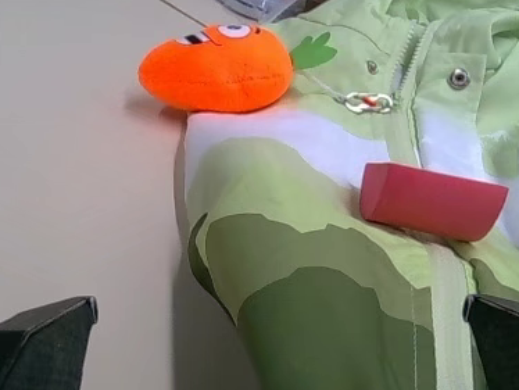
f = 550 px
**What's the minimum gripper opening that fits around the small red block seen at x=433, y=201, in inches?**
Maybe 0.9 in.

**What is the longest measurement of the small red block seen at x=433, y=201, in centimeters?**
close to 5.0 cm

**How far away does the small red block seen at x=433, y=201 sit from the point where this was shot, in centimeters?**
Its depth is about 19.9 cm.

